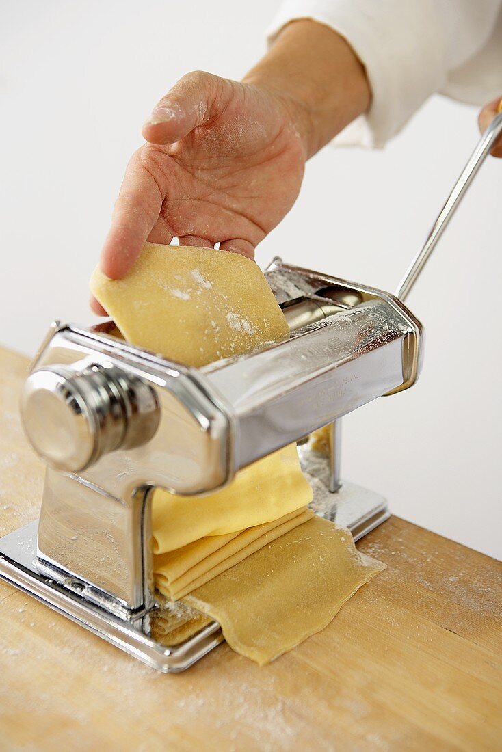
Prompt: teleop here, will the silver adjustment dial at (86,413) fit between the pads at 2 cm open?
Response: No.

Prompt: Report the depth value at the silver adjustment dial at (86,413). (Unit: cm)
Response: Maybe 42.2 cm.

